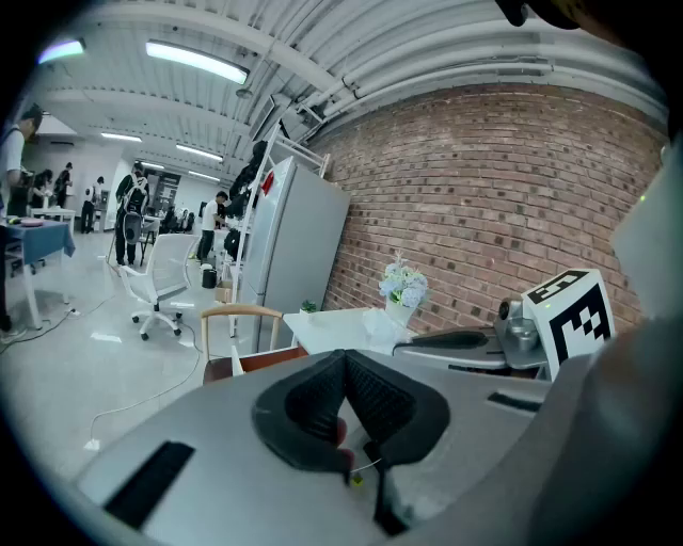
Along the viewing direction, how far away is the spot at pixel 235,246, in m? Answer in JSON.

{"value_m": 1.209}

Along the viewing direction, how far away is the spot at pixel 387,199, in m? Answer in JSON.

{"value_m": 1.046}

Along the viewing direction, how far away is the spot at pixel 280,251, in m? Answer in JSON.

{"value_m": 0.944}

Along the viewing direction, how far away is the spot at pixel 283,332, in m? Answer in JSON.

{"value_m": 1.117}

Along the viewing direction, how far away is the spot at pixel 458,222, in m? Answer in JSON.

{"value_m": 0.727}

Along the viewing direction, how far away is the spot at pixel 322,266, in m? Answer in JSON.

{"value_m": 1.211}

